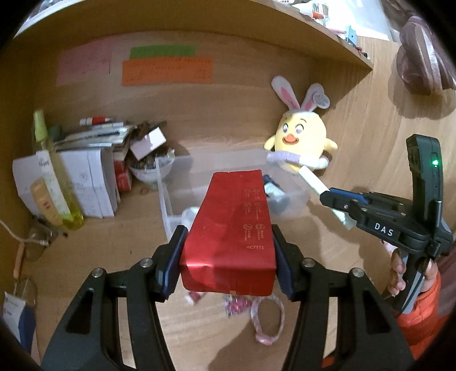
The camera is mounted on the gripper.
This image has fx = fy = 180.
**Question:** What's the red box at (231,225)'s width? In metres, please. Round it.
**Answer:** 0.05 metres

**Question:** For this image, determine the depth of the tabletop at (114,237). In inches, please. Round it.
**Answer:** 9 inches

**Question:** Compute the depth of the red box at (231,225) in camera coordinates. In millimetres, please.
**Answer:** 111 millimetres

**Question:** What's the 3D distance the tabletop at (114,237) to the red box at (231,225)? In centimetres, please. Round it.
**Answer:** 24 centimetres

